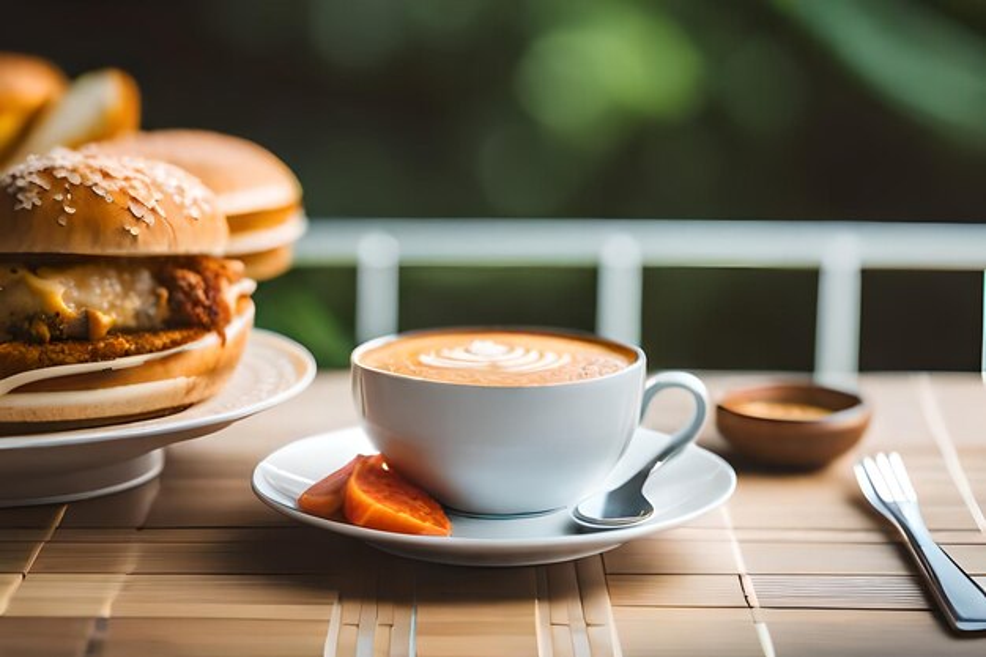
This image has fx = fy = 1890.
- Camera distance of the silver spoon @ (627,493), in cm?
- About 60.7 centimeters.
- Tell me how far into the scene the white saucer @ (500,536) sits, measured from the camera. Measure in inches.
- About 22.9 inches.
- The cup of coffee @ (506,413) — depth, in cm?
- About 57.6 centimeters.
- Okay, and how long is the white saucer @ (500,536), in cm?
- About 14.8 centimeters.
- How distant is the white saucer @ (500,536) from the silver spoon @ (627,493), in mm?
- About 50 millimeters.
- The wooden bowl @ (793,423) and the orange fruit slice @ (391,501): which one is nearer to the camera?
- The orange fruit slice.
